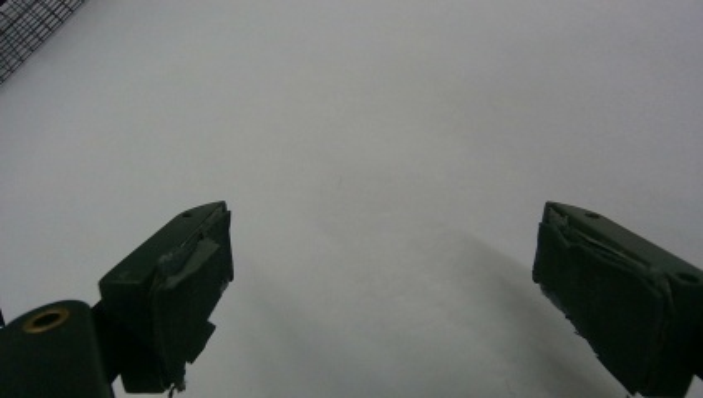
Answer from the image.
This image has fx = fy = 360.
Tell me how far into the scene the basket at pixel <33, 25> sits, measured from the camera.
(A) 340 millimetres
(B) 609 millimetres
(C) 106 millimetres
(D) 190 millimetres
(A) 340 millimetres
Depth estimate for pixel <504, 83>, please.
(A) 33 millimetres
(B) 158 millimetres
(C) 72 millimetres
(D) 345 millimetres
(B) 158 millimetres
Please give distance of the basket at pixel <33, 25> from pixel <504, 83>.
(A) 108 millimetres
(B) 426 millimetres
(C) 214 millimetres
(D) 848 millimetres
(B) 426 millimetres
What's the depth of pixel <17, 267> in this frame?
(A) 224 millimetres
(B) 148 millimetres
(A) 224 millimetres
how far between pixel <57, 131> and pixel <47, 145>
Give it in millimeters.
12 millimetres
